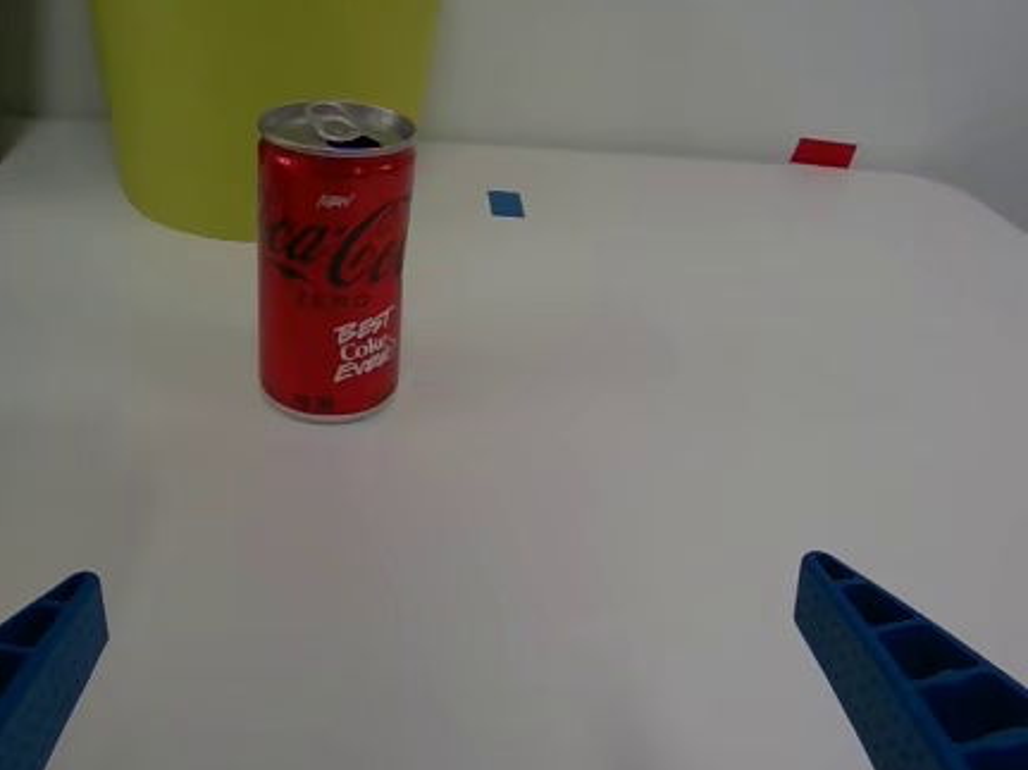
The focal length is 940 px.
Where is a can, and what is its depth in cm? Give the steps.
Pixel: (332, 258)
Endpoints: (336, 103), (336, 420)
Size in pixels = 420 - 103 = 317 px
Real size ≈ 11.1 cm
Distance from the camera = focal length × real size / size in pixels = 940 × 11.1 / 317 = 32.9 cm
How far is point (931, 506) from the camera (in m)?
0.33
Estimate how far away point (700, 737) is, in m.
0.24
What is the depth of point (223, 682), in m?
0.24
